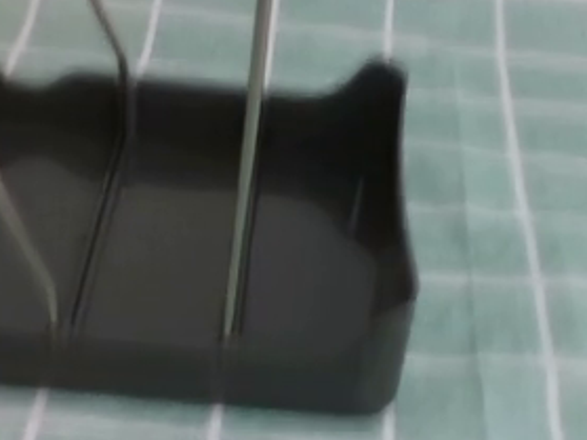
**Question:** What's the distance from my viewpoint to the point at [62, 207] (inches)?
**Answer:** 16.6 inches

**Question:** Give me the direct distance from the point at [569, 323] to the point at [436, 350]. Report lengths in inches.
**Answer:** 1.8 inches

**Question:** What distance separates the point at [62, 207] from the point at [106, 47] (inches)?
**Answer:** 4.1 inches

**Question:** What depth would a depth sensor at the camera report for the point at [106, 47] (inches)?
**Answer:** 19.9 inches

